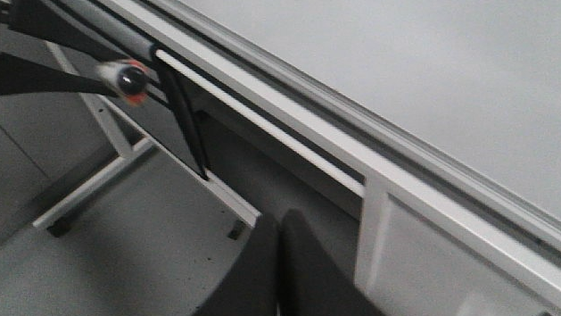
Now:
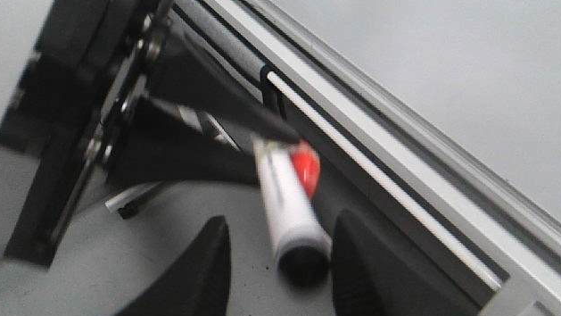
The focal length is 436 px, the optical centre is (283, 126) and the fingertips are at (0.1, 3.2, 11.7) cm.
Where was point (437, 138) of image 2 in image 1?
[299, 77]
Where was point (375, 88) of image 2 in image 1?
[248, 46]
